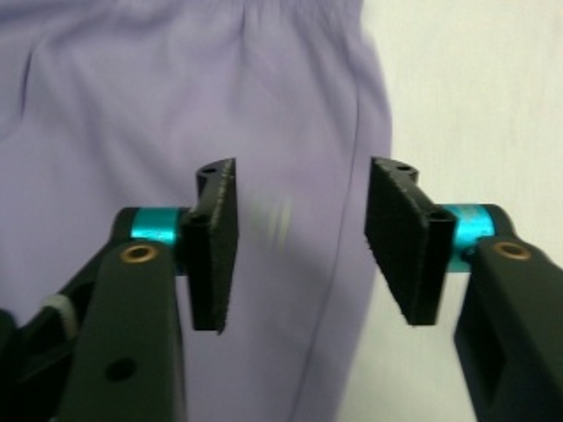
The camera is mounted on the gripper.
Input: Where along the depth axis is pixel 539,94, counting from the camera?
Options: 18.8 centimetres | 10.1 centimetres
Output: 18.8 centimetres
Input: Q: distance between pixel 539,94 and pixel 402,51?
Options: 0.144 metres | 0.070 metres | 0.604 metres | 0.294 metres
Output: 0.070 metres
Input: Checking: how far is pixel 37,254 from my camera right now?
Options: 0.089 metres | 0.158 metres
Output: 0.158 metres
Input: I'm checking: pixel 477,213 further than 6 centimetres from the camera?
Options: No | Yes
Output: Yes
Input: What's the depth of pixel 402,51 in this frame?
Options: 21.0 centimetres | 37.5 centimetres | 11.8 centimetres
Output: 21.0 centimetres
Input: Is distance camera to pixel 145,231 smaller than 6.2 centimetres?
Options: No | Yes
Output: No
